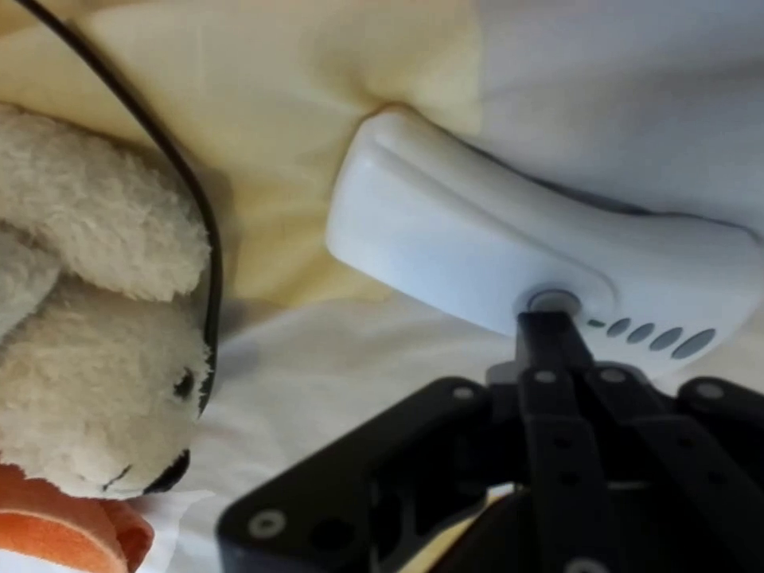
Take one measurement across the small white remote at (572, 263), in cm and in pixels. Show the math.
Actual size ≈ 12.5 cm
Endpoints: (336, 180), (742, 323)
Size in the image = √((742 - 336)² + (323 - 180)²) = 430 px
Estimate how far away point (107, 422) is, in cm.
15.2
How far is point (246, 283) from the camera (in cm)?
18.9
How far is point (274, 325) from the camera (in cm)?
20.3
